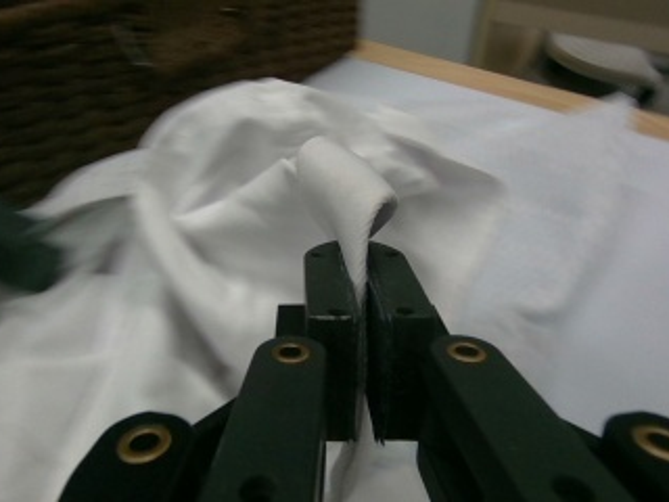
1. How far does the camera sit from the surface at (525, 95)? (Unit: mm)
400 mm.
2. Please verify whether the lens is less than 100 mm from the surface at (105, 95).
No.
3. how far away is the surface at (42, 111) from the camera in this shot
(Unit: mm)
245 mm.
4. I'm trying to tell which is farther from the camera, the surface at (467, 139) or the surface at (542, 76).
The surface at (542, 76).
5. What depth does the camera see the surface at (542, 258) at? (Unit: mm)
247 mm.
6. What's the distance to the surface at (38, 65) from the camera position? (Unit: mm)
231 mm.
